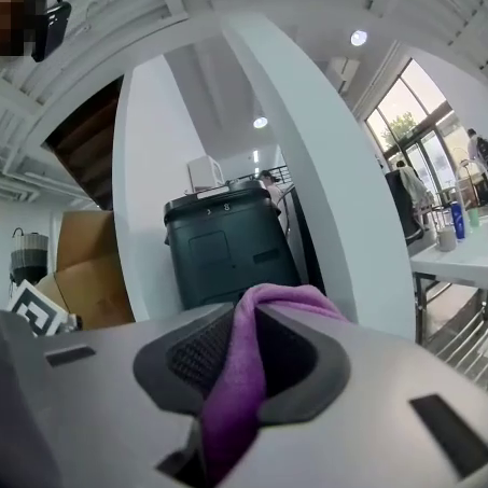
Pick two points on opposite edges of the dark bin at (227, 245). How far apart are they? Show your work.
Real size ~ 50.3 cm
Edges: (173, 258), (281, 230)
Size in the image = sqrt((281 - 173)**2 + (258 - 230)**2) = 112 px
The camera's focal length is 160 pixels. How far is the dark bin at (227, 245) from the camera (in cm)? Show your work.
Depth = focal length * real size / size in the image = 160 * 50.3 / 112 = 71.9 cm
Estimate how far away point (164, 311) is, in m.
0.729
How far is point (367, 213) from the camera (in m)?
0.367
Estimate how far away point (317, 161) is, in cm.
39.7
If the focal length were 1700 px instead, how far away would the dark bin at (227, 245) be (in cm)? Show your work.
Depth = focal length * real size / size in the image = 1700 * 50.3 / 112 = 763.5 cm
